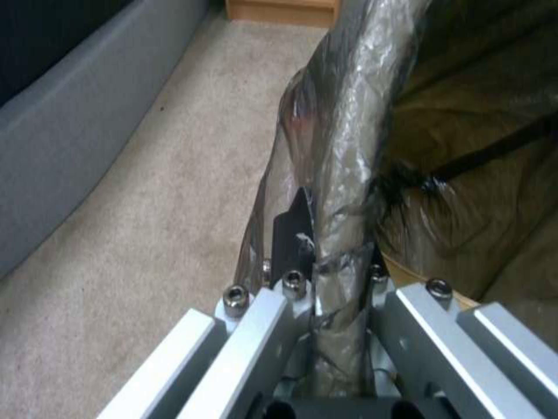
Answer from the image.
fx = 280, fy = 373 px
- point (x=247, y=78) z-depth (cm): 83.4
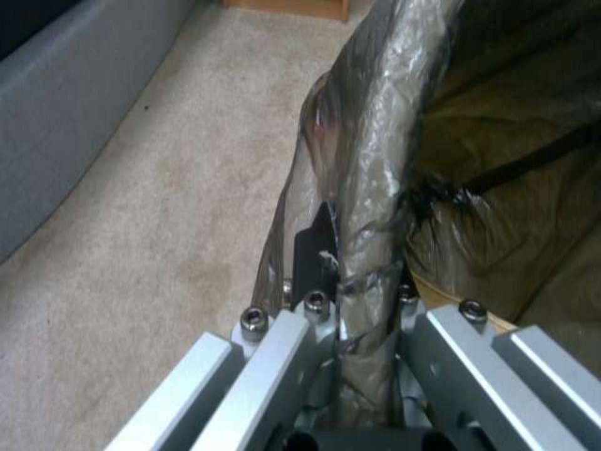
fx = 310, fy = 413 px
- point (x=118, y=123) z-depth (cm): 67.8
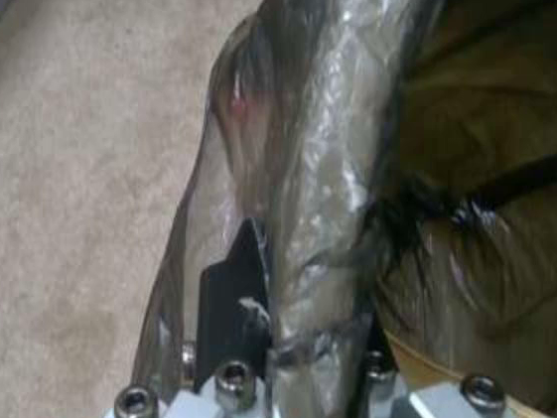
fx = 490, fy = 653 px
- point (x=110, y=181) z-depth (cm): 60.7
